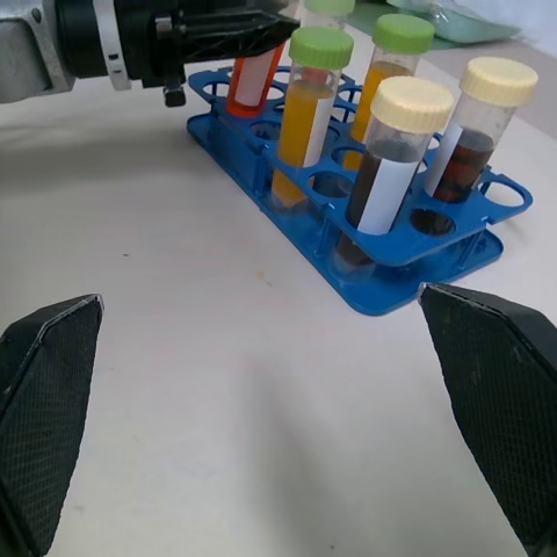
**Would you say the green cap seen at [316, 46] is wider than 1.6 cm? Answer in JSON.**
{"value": true}

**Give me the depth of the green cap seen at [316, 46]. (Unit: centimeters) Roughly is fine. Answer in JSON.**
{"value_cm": 24}

